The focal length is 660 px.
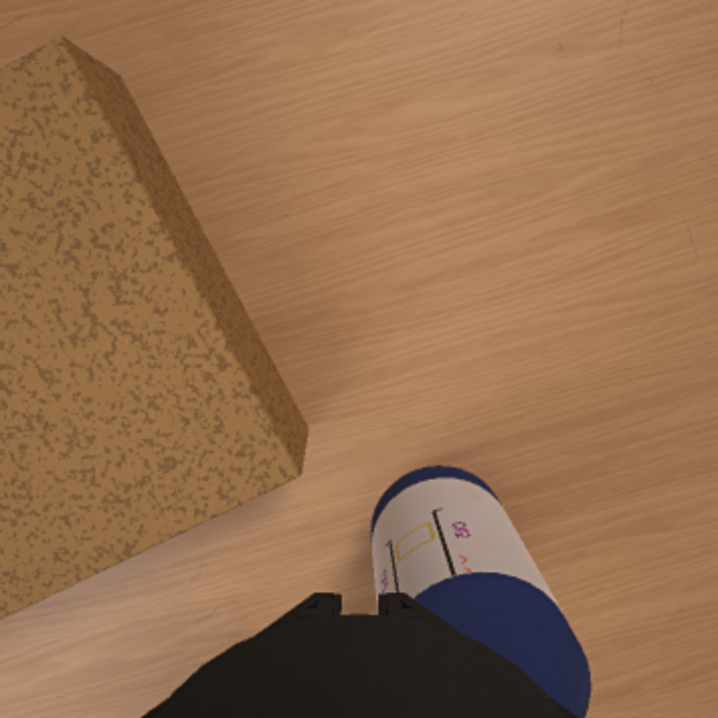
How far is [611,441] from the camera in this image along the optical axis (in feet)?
0.950

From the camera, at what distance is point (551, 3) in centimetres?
25.4

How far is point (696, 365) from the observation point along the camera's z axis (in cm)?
28.3

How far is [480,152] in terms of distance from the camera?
0.866 feet

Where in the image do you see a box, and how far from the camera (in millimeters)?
[29,340], 218 millimeters

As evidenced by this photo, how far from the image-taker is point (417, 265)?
0.893ft

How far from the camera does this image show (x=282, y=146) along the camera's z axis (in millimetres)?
262

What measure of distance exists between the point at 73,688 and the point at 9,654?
3.3 cm

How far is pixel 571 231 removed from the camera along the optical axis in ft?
0.889

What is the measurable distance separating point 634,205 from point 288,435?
0.552ft

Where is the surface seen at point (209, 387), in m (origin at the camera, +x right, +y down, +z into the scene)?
(-0.050, 0.010, 0.223)

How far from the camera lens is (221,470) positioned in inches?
9.01

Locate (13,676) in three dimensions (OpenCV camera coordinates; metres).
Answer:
(-0.159, 0.146, 0.305)
